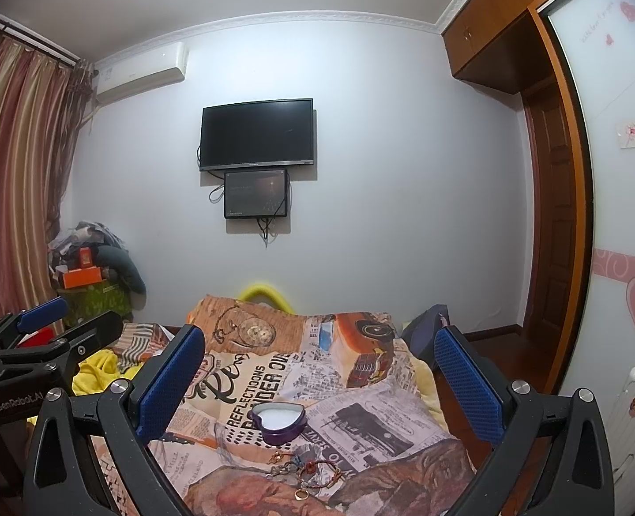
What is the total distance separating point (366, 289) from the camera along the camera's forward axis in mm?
1762

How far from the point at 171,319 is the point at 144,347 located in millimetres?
788

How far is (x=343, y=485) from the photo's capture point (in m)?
0.283

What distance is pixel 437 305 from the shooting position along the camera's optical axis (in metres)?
1.608

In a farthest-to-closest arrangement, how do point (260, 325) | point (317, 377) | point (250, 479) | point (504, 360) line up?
point (504, 360) → point (260, 325) → point (317, 377) → point (250, 479)

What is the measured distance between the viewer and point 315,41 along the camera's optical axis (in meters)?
1.506

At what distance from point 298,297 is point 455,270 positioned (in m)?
1.117

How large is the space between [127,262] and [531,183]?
10.100ft

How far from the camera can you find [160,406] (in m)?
0.073

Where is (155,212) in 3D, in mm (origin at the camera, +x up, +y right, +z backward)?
(316, -1138, -1649)

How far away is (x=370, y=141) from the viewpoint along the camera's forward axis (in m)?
1.626

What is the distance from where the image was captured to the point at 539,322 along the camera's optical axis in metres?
1.544

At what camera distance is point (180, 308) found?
1748 millimetres

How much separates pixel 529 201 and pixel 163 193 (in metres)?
2.769

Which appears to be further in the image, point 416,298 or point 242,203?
point 416,298

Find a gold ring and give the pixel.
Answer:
(302, 495)

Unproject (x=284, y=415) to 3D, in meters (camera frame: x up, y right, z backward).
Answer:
(-0.298, -0.062, -0.452)

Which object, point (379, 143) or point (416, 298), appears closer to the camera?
point (379, 143)
